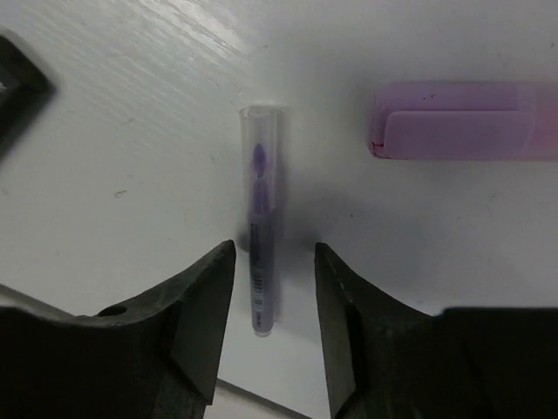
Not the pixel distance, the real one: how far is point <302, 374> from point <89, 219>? 15.4 centimeters
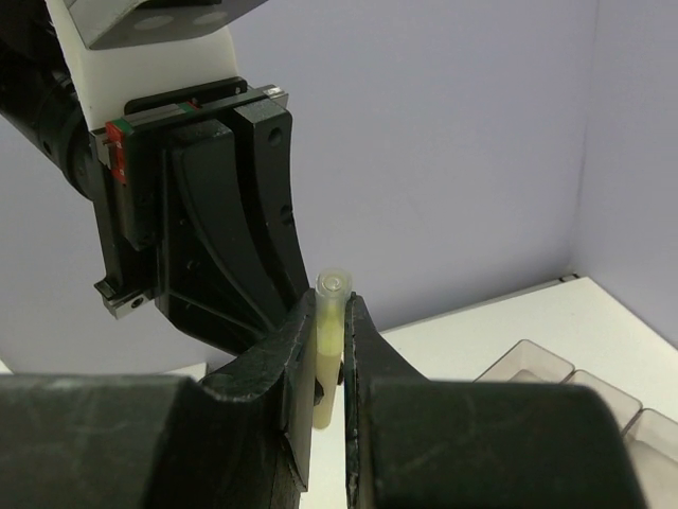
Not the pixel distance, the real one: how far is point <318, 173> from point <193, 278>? 45.9 centimeters
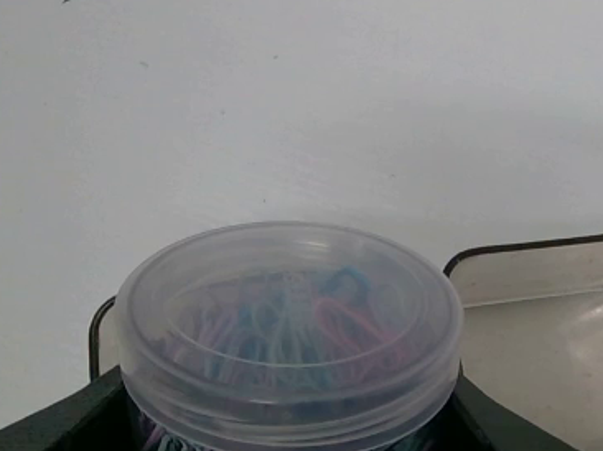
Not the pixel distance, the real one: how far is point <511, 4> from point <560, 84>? 3.6 centimeters
